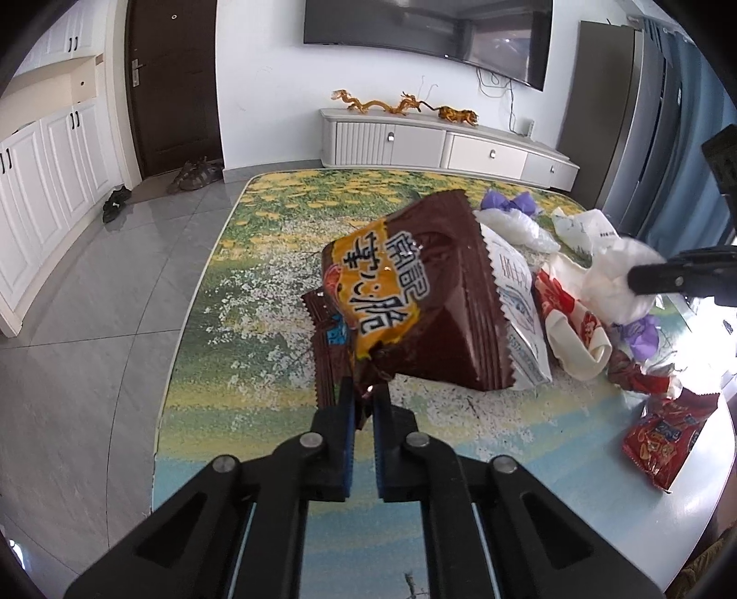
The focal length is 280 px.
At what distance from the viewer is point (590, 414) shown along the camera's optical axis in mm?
134

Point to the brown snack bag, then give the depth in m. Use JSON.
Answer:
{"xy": [414, 295], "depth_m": 0.093}

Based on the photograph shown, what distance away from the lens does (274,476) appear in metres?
0.059

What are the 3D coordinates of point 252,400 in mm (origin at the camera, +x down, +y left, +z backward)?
(48, 60, -136)

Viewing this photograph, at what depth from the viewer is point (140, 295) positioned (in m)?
0.797

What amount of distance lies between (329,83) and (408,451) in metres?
1.690

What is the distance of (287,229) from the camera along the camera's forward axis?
25.2 centimetres

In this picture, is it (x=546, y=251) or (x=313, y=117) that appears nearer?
(x=546, y=251)

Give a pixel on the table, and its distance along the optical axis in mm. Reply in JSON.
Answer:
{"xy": [258, 368], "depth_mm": 150}

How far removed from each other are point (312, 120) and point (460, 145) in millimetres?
842

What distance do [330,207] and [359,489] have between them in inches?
10.32

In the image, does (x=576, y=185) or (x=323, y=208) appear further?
(x=576, y=185)

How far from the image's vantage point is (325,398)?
13.3cm

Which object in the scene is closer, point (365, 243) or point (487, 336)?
point (487, 336)

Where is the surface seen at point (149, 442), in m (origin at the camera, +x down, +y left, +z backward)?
(0.320, 0.522, -0.482)

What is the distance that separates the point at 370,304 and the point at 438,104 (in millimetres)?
1815

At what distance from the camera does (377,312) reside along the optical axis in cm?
9.6

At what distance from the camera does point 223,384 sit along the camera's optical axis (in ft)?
0.459

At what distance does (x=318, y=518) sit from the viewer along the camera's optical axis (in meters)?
0.098
